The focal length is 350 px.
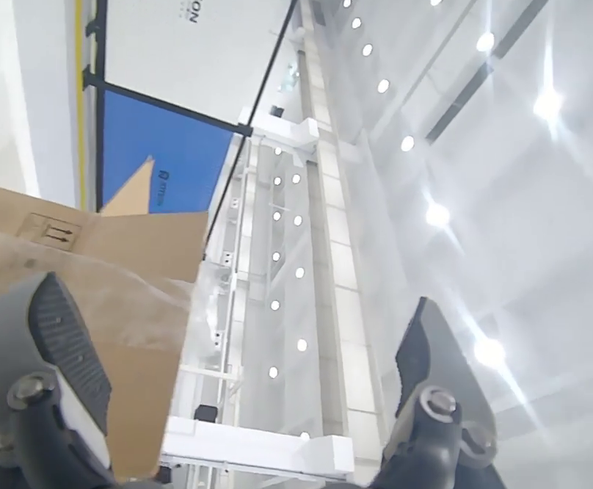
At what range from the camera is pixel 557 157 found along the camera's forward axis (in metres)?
4.817

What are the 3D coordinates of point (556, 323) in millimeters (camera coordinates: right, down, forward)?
(3092, 951, 4463)

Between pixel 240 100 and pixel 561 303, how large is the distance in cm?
440.3

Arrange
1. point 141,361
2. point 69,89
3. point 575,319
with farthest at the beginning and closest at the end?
point 575,319
point 69,89
point 141,361

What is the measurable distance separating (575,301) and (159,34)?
4.987m

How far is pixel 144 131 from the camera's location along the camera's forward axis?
2.492m

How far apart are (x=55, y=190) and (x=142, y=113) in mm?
808

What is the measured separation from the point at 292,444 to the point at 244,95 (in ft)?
17.449

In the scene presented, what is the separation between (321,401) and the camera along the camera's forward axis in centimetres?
610.6

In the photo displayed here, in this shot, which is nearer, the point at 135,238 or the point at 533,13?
the point at 135,238

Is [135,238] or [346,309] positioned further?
[346,309]

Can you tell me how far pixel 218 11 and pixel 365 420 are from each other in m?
5.980

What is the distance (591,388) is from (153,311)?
514.2 centimetres

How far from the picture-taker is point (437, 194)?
637.8cm

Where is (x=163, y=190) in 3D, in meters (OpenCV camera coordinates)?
(-1.106, -0.459, 2.859)

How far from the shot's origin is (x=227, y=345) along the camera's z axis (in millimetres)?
6989

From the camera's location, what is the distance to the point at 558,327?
14.564 feet

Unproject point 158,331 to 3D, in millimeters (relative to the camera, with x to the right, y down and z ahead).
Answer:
(-103, 65, 247)

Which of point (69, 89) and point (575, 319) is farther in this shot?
point (575, 319)

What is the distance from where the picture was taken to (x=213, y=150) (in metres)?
2.637

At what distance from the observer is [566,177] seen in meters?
4.684

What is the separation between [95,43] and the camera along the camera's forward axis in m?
2.128

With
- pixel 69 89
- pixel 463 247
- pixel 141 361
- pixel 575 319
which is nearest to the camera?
pixel 141 361
